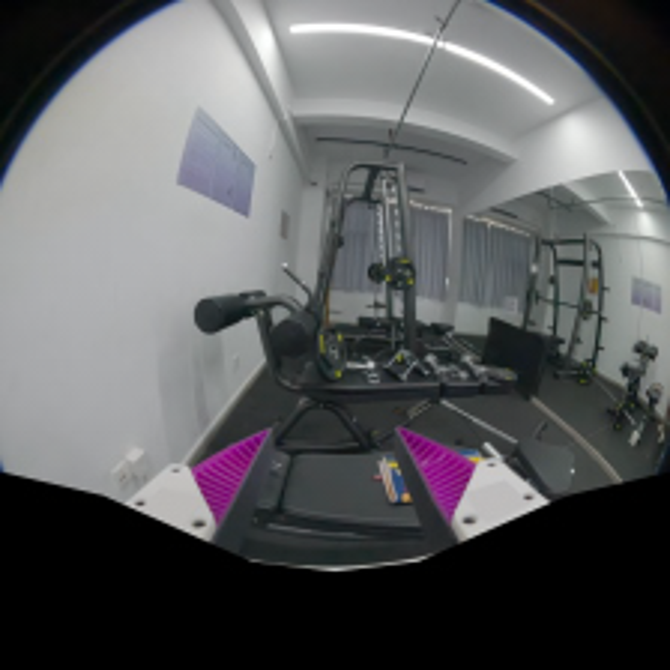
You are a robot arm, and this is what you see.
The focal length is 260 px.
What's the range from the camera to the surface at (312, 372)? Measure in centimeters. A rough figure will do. Its depth is about 129 centimetres.
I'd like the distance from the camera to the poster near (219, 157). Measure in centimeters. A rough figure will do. The poster near (219, 157) sits about 112 centimetres away.
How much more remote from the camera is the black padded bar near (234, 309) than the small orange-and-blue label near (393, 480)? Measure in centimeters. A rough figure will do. Just about 39 centimetres.
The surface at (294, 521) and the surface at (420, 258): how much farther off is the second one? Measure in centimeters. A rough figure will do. The surface at (420, 258) sits 424 centimetres further back.
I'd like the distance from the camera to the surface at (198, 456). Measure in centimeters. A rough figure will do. Estimated at 127 centimetres.
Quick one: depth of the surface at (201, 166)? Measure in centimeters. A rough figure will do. Maybe 98 centimetres.
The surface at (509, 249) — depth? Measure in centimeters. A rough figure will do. Close to 462 centimetres.
